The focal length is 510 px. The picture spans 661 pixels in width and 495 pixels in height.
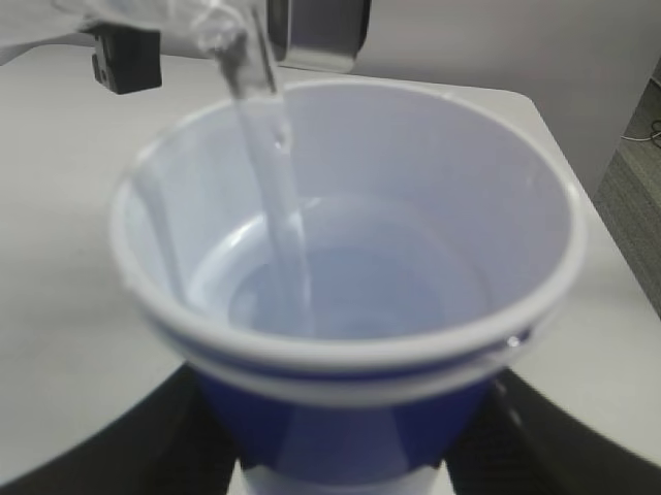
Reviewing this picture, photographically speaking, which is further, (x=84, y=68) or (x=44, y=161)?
(x=84, y=68)

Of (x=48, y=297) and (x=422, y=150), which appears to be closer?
(x=422, y=150)

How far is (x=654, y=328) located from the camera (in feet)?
0.996

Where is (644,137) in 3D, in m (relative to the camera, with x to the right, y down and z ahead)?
(1.100, -0.326, 1.795)

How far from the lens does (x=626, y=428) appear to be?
0.248 meters

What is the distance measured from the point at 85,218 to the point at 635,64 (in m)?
0.594

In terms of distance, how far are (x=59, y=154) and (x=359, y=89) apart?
0.375m

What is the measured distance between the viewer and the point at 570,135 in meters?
0.641

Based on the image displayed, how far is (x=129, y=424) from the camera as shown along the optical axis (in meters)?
0.078

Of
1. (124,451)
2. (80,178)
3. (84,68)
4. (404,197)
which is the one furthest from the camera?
(84,68)

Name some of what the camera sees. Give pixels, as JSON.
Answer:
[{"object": "cup", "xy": [352, 433]}]

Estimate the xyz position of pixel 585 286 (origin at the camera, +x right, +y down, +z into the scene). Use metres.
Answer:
(0.164, 0.036, 0.329)

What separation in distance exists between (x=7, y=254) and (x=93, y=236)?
4.9cm

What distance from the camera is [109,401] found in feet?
0.780

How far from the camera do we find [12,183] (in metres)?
0.375

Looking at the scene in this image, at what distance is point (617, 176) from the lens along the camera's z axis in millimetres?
1557

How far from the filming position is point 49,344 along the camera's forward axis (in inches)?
10.28

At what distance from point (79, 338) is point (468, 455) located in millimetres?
231
